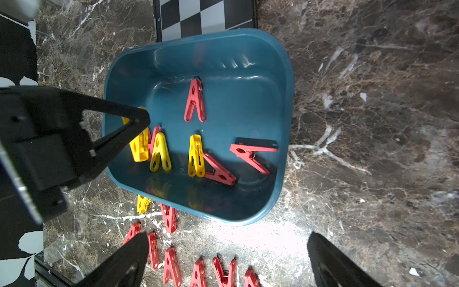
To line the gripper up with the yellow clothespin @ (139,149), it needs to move 9.8 cm left.
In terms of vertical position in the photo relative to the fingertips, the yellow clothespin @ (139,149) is further up.
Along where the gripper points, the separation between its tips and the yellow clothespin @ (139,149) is 9.6 cm.
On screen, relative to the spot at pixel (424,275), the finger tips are higher.
